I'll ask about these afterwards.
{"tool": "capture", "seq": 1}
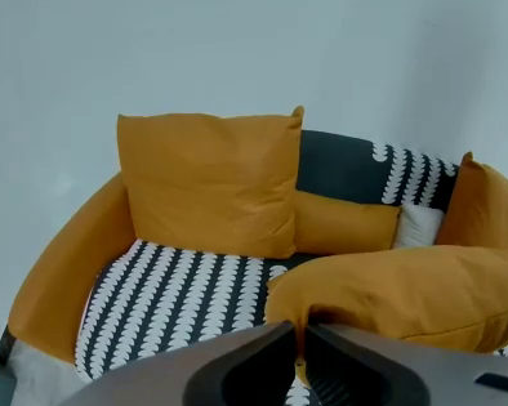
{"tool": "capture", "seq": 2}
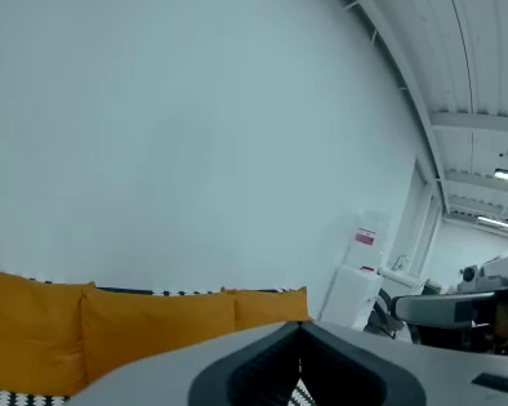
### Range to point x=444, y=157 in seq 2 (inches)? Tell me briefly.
Approximately 96.3 inches.

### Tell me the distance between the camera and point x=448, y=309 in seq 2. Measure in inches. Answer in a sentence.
That's 4.0 inches.

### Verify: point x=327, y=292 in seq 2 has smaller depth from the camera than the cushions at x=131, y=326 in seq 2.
no

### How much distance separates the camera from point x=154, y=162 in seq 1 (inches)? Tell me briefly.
18.8 inches from the camera.

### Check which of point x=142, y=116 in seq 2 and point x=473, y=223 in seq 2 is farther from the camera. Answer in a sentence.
Point x=473, y=223 in seq 2 sits farther back.

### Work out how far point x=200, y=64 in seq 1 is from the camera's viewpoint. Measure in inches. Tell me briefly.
Around 19.5 inches.

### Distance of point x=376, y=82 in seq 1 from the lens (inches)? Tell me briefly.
Around 16.6 inches.

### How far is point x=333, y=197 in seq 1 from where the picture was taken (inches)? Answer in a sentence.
Its depth is about 21.1 inches.

